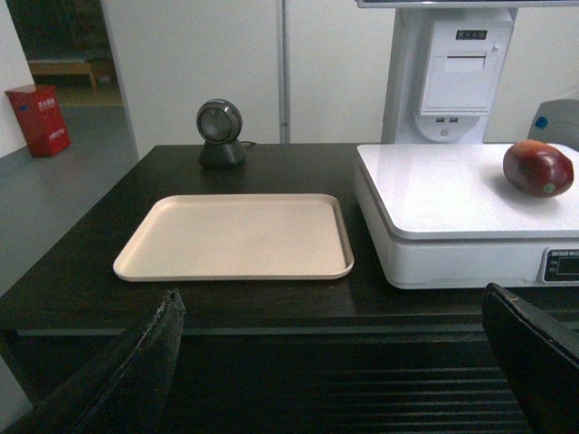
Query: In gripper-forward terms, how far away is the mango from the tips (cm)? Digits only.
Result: 30.0
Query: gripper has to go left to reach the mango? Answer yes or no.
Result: no
